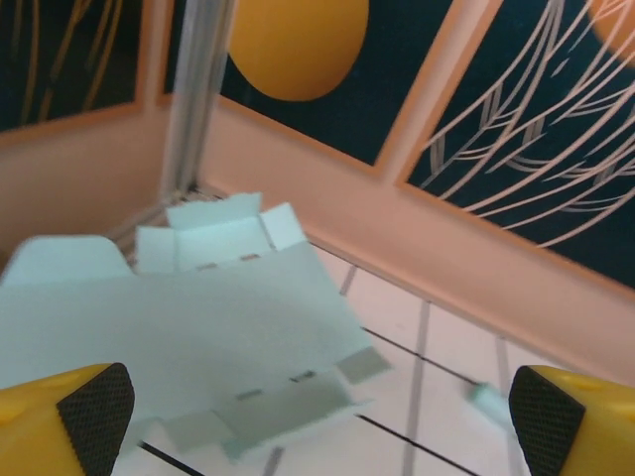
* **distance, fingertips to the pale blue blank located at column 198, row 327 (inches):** 10
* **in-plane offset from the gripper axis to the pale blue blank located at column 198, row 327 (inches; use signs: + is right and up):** -4, -6
